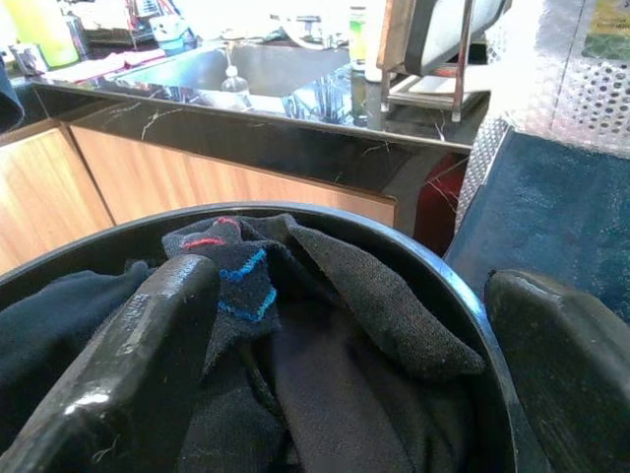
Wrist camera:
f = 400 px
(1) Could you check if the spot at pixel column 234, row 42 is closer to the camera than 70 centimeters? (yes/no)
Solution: no
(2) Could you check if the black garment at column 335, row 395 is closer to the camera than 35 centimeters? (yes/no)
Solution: yes
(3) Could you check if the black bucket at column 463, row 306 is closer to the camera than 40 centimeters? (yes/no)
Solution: yes
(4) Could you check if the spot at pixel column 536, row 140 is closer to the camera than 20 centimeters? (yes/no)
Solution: no
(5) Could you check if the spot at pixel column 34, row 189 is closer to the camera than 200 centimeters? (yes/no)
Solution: yes
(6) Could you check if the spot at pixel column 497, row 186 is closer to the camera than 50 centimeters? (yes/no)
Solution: yes
